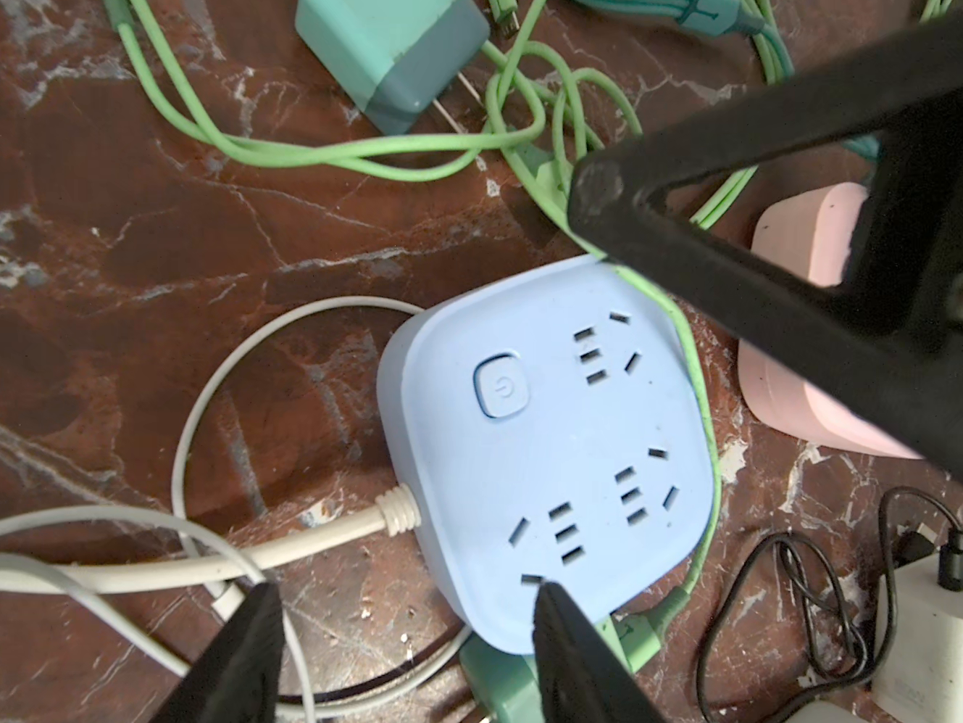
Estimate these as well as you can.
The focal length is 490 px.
Imagine showing someone this image flipped left-to-right; which object would they see farther left, the pink socket seen at column 801, row 239 or the blue socket seen at column 544, row 442?
the pink socket

A horizontal line sweeps down the photo from the top edge. Which of the pink socket seen at column 801, row 239 or the green plug seen at column 501, row 700 does it touch first?
the pink socket

Which way in the image would the green plug seen at column 501, row 700 need to slide to cover the pink socket seen at column 801, row 239, left or right?
right

Rotating the picture 90 degrees counterclockwise, which would sit farther left, the green plug seen at column 501, row 700 or the blue socket seen at column 544, row 442?
the blue socket

If the screen darkens row by row starting at the top, which of the pink socket seen at column 801, row 239 or the teal plug seen at column 388, row 14 goes dark first?
the teal plug

Using top-left origin pixel coordinates, which of the teal plug seen at column 388, row 14 or the blue socket seen at column 544, row 442 has the minimum vertical coordinate?
the teal plug

